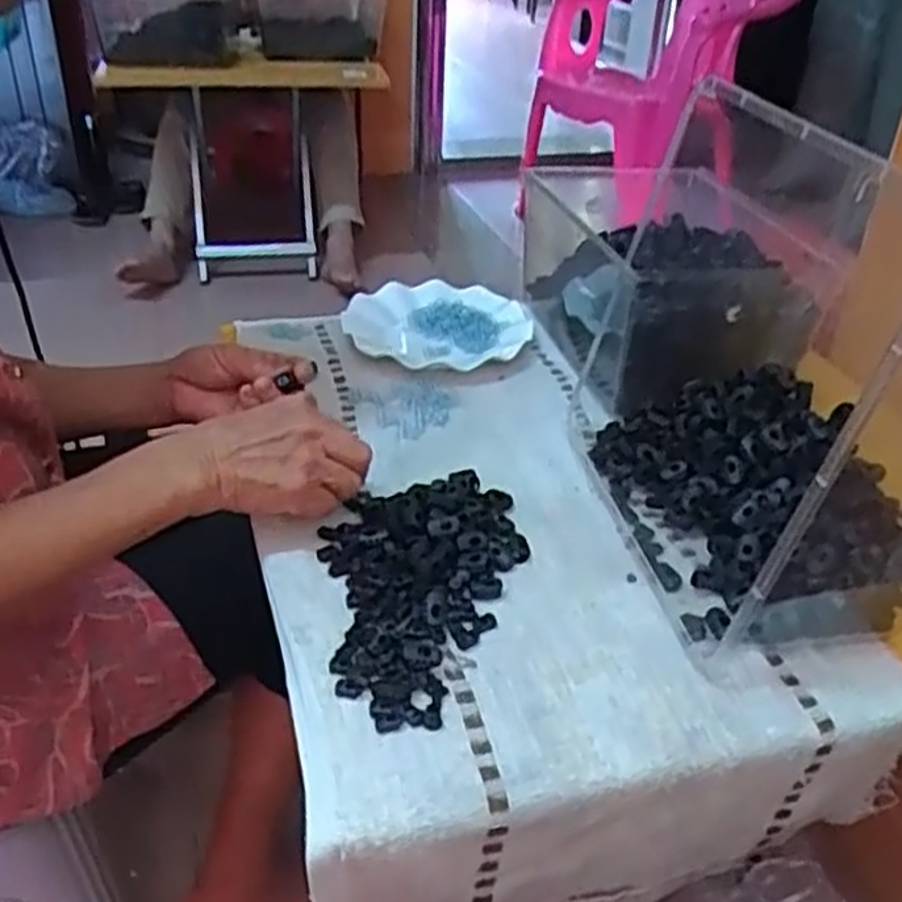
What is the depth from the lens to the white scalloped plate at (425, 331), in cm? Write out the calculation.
Edge pixels: (340, 321), (533, 329)
True span parallel to the image plane ~ 19.7 cm
Apparent span = sqrt((533 - 340)**2 + (329 - 321)**2) = 193 px
Focal length ~ 920 px
Depth = focal length * true span / apparent span = 920 * 19.7 / 193 = 93.9 cm
